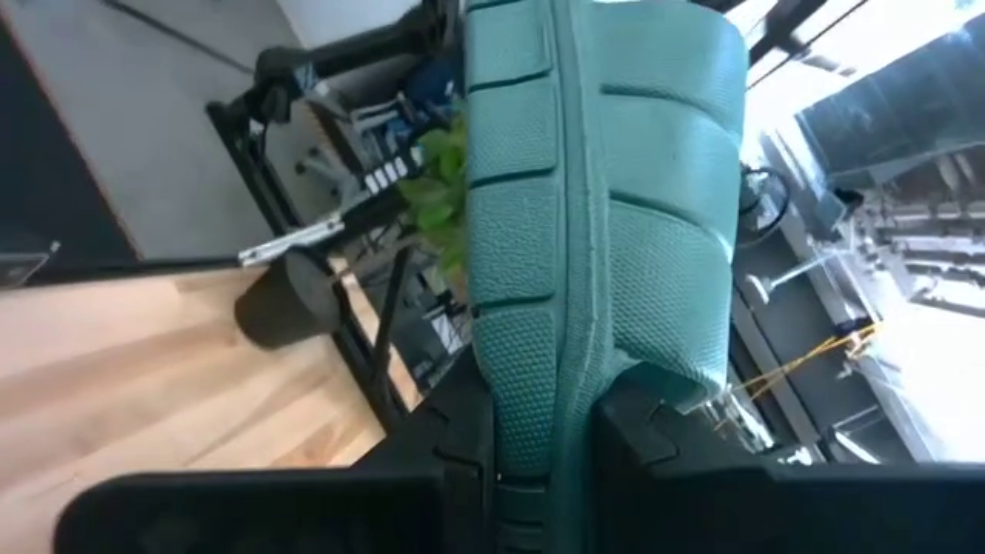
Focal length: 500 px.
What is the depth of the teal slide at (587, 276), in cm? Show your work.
Actual span ≈ 5.2 cm
Endpoints: (471, 276), (730, 276)
Span in the image = 730 − 471 = 259 px
Distance from the camera = focal length × actual span / span in the image = 500 × 5.2 / 259 = 10.0 cm
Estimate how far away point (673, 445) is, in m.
0.064
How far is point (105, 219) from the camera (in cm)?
160.4
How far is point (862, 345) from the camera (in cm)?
416.0
